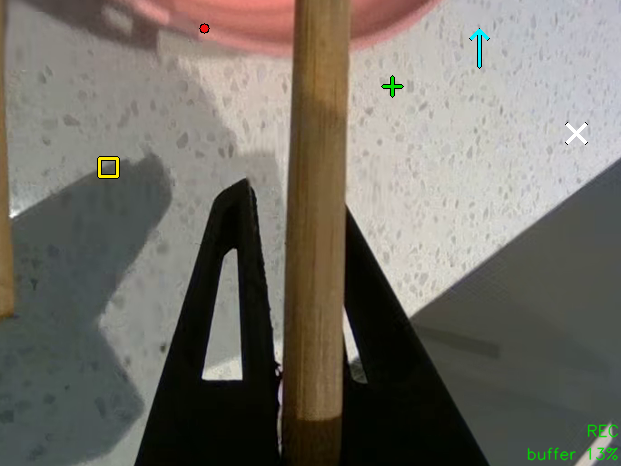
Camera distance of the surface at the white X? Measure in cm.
29.5 cm.
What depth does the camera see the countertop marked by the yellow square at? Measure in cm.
13.9 cm from the camera.
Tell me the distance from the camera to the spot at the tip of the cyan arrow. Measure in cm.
23.9 cm.
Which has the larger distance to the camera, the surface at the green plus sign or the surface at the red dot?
It's the surface at the green plus sign.
